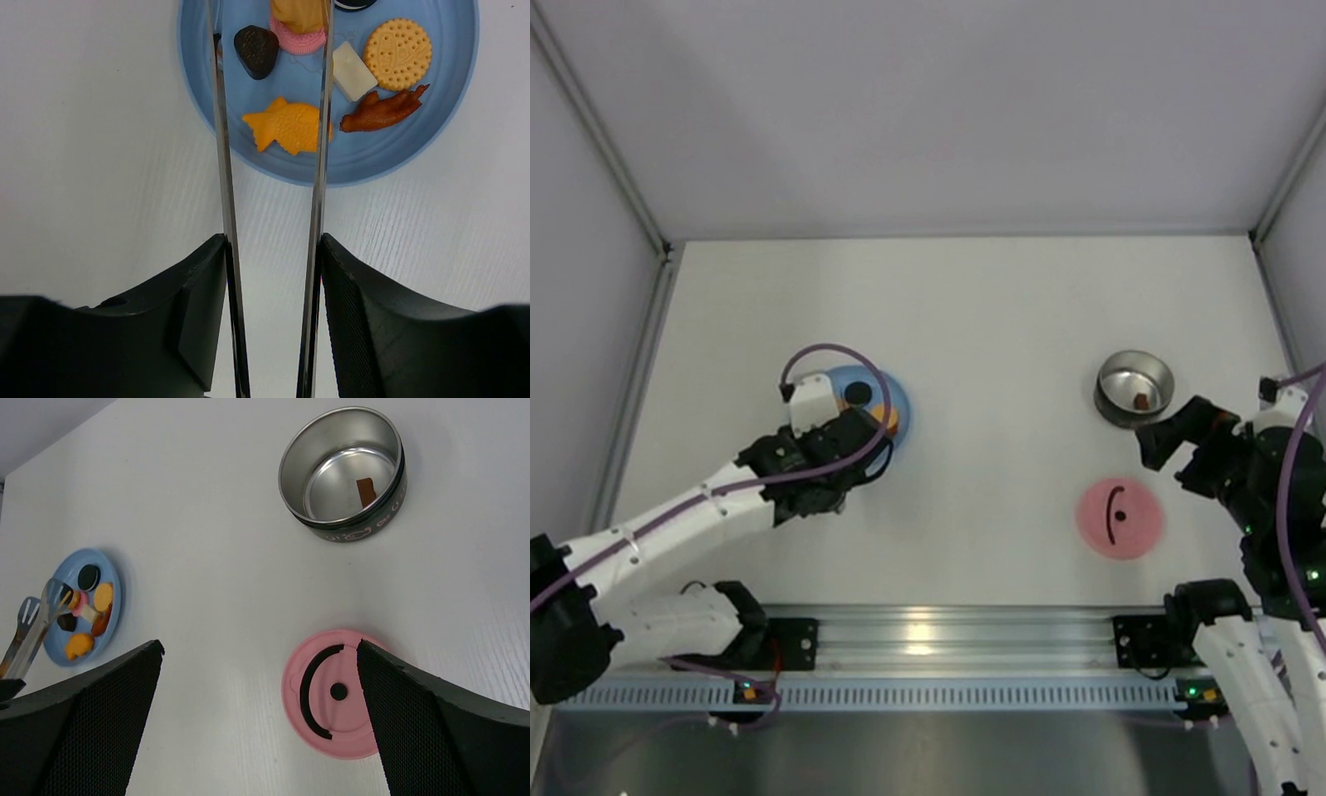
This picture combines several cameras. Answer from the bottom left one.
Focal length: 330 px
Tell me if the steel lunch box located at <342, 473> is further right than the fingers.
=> Yes.
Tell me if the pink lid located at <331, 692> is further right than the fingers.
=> Yes.
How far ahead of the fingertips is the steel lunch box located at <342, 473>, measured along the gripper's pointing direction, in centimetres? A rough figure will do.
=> The steel lunch box located at <342, 473>: 26 centimetres.
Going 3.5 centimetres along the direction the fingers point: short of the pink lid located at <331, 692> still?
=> Yes.
